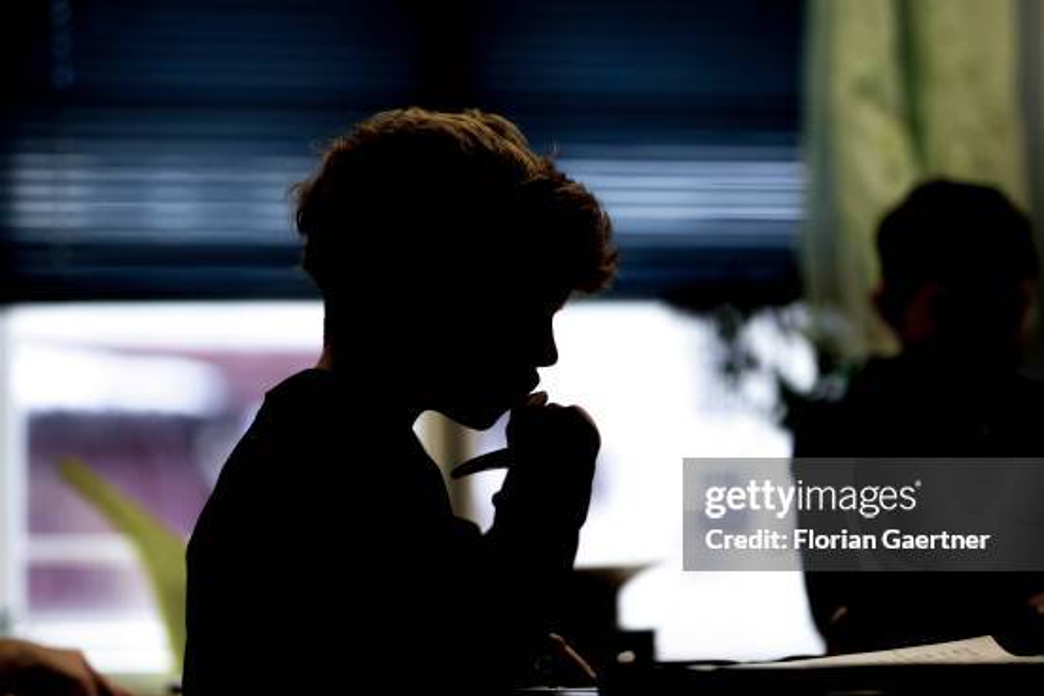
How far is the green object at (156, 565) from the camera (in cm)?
368.0
